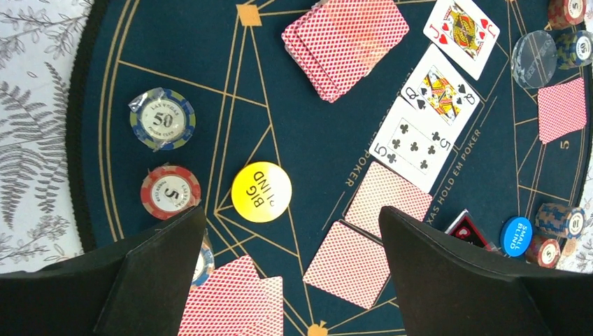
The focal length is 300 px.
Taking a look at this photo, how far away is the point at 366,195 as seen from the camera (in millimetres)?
288

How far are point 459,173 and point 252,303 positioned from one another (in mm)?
252

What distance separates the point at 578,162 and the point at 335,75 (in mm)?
388

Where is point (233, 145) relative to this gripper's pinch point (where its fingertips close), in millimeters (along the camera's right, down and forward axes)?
(-49, -39, 89)

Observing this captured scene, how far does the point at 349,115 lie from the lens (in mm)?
271

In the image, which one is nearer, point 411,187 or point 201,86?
point 201,86

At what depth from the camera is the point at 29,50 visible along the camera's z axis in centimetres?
19.1

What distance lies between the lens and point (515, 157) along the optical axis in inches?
14.03

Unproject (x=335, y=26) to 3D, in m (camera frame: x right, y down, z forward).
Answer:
(0.030, -0.114, 0.236)

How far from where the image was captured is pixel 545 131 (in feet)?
1.22

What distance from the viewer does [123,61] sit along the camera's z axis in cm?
20.6

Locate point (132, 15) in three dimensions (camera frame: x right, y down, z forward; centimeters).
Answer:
(-11.4, -10.7, 20.5)

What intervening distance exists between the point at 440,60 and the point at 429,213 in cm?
15.7

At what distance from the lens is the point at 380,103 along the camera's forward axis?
0.28 metres

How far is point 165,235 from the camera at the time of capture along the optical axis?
4.10 inches

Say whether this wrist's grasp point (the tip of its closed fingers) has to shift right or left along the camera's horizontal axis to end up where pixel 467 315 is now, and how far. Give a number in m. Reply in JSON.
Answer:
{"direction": "right", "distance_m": 0.045}

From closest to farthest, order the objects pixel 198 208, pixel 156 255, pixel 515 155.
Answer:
pixel 156 255 → pixel 198 208 → pixel 515 155

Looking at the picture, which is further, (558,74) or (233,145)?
(558,74)

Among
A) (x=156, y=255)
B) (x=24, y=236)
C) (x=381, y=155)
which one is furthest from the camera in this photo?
(x=381, y=155)

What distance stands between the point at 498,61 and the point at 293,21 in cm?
24.1

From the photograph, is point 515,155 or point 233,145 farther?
point 515,155

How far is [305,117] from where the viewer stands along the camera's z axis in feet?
0.84

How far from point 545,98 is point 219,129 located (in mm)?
389

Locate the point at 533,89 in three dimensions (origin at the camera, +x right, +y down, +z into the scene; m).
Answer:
(0.281, -0.097, 0.353)

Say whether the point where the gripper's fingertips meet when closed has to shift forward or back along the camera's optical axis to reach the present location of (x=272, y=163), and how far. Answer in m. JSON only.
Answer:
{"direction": "forward", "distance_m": 0.102}

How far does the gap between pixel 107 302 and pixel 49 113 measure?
186 mm

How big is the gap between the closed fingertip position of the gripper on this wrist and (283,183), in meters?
0.10
